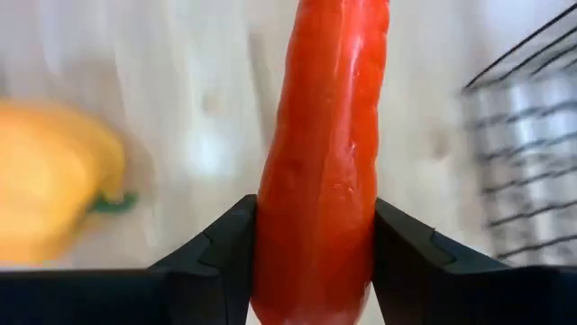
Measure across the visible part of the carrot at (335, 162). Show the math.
Real span ~ 3.1 cm
Edge pixels: (267, 158), (374, 165)
Span in pixels = sqrt((374 - 267)**2 + (165 - 158)**2) = 107 px
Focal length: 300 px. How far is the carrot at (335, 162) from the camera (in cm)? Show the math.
Depth = focal length * real span / span in pixels = 300 * 3.1 / 107 = 8.7 cm
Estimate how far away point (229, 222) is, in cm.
8.1
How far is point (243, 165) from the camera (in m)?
0.200
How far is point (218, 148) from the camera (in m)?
0.198
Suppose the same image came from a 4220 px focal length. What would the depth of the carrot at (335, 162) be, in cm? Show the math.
Depth = focal length * real span / span in pixels = 4220 * 3.1 / 107 = 122.3 cm
